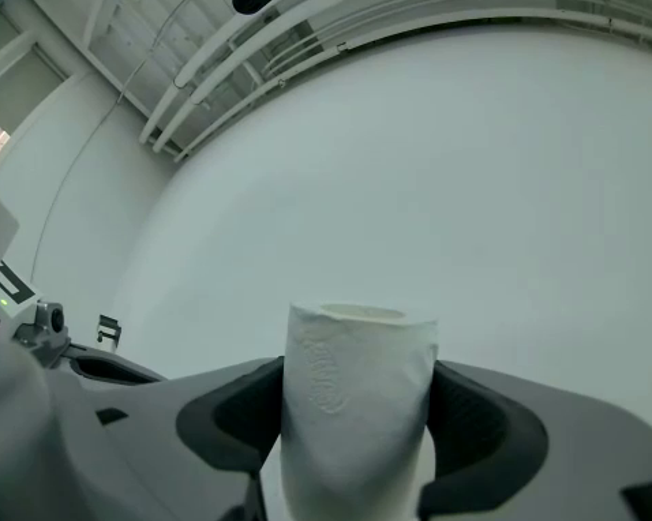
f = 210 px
**Question:** I'm trying to tell which is farther from the camera, the spot at pixel (373, 102) or the spot at pixel (269, 259).
**Answer:** spot at pixel (373, 102)

**Question:** I'm trying to tell which is farther from the camera, the spot at pixel (280, 122) or the spot at pixel (218, 207).
**Answer:** spot at pixel (280, 122)

**Question:** I'm trying to tell which is farther from the camera, the spot at pixel (363, 277) or the spot at pixel (498, 262).
**Answer:** spot at pixel (363, 277)

**Question:** the depth at the spot at pixel (188, 127) in inches? Digits only.
**Answer:** 68.8

**Question:** Any idea how far the spot at pixel (269, 259) is from the spot at pixel (280, 122) in inches? Digits only.
**Answer:** 25.7

